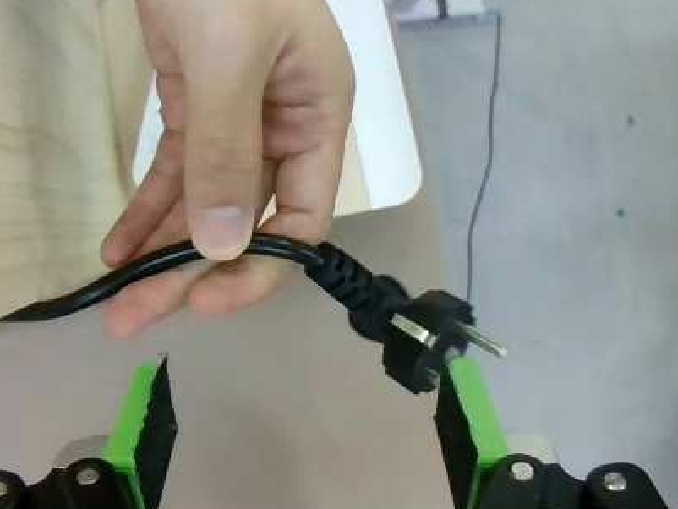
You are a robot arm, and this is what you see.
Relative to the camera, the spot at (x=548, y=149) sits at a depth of 1.45 meters.
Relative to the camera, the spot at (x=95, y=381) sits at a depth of 0.45 meters.
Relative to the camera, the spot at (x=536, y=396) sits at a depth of 1.48 meters.
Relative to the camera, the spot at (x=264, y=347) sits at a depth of 0.46 meters.
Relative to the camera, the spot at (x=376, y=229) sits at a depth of 0.47 meters.
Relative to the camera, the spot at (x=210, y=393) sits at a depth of 0.46 meters.
